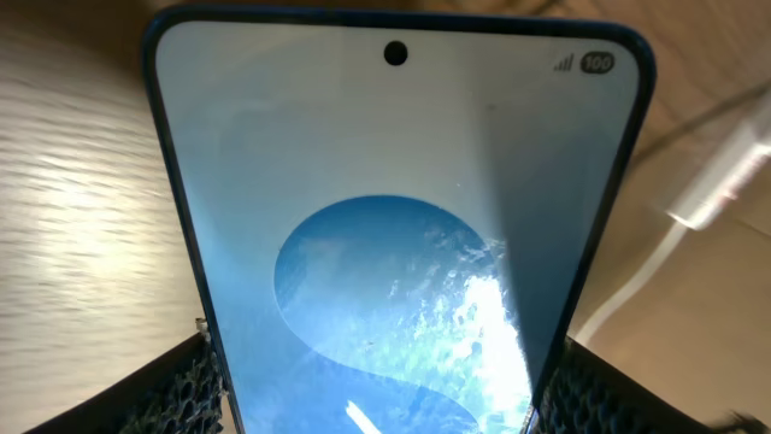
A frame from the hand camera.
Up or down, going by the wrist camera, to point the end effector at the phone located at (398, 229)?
Up
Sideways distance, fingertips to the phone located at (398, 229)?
Right by 0.3 cm
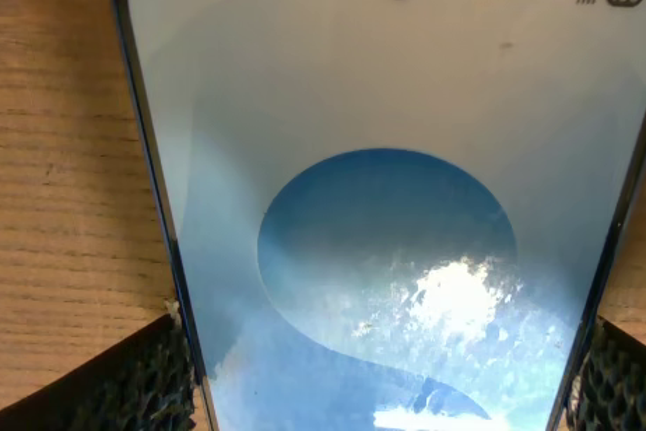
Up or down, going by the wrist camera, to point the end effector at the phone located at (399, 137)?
Up
